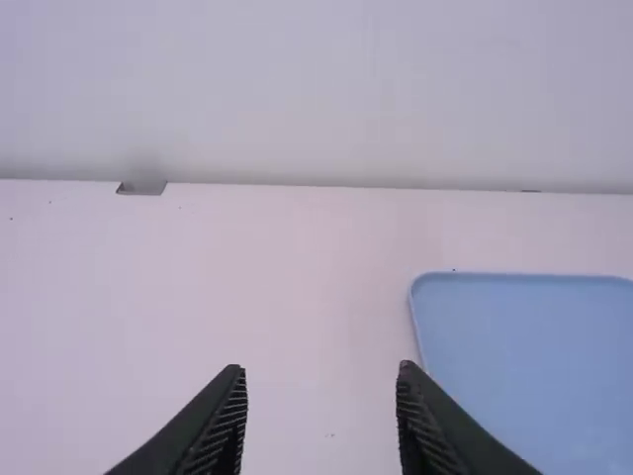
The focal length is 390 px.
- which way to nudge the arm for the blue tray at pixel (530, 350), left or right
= right
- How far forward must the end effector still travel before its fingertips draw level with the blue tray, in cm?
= 21.9
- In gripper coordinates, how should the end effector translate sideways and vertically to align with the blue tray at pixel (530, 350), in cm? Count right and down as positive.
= [20.4, 18.4]
